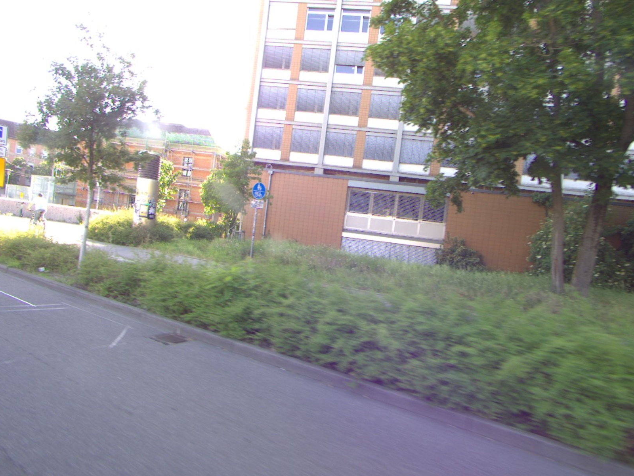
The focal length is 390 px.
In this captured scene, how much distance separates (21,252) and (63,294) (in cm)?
339

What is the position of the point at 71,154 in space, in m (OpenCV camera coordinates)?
(-5.16, -1.69, 8.31)

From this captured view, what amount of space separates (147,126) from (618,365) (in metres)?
9.46

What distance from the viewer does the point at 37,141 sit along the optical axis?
855 cm

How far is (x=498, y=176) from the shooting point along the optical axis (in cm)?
989

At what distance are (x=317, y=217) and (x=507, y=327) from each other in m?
19.2

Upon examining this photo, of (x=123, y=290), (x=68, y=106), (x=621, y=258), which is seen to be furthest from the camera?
(x=621, y=258)

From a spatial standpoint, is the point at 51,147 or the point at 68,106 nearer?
the point at 68,106

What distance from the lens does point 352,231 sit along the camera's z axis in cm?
2323

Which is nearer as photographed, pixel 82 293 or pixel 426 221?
pixel 82 293

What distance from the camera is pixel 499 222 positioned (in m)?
21.3

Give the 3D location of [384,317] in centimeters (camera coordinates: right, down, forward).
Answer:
(80, 91, 460)

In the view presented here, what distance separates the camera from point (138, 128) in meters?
8.42

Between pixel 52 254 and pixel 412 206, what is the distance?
703 inches

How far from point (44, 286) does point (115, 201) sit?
1908 inches

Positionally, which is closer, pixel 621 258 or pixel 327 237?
pixel 621 258

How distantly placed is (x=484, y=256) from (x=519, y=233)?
7.04ft

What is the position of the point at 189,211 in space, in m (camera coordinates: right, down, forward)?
(-16.35, -3.28, 50.49)

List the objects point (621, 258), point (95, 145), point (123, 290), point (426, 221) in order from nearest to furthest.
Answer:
point (123, 290)
point (95, 145)
point (621, 258)
point (426, 221)

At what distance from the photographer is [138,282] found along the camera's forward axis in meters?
7.38

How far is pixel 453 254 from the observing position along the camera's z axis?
67.9ft

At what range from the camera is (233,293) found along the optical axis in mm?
5874

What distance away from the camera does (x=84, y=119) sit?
7.65 metres
